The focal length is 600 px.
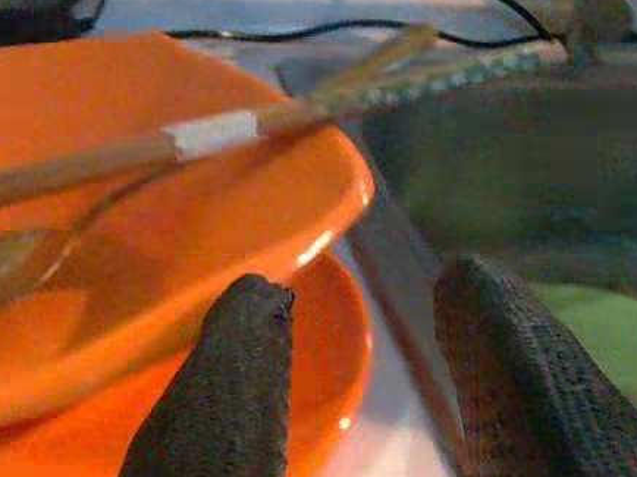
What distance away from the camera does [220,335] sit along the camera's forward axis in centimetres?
8.1

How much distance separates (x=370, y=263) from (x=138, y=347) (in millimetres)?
146

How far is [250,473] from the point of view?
6.2 centimetres

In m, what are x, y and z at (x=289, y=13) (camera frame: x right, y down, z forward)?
(-0.022, -0.177, 0.470)

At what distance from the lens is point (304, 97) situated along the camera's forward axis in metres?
0.17

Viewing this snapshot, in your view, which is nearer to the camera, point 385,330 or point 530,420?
point 530,420

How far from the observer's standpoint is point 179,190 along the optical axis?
0.19 m

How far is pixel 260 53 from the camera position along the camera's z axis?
0.45m

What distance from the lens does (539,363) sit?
69 millimetres

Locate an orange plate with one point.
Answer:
(330,329)

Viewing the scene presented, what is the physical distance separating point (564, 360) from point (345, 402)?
0.259 feet

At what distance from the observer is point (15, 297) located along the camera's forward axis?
0.17m

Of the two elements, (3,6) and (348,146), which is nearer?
(348,146)

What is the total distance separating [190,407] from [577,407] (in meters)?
0.04

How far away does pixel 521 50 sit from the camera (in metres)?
0.17

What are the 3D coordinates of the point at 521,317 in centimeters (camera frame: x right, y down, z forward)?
(2.7, 1.0, 7.7)

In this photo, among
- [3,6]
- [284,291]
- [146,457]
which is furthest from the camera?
[3,6]

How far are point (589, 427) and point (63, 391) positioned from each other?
0.07 metres
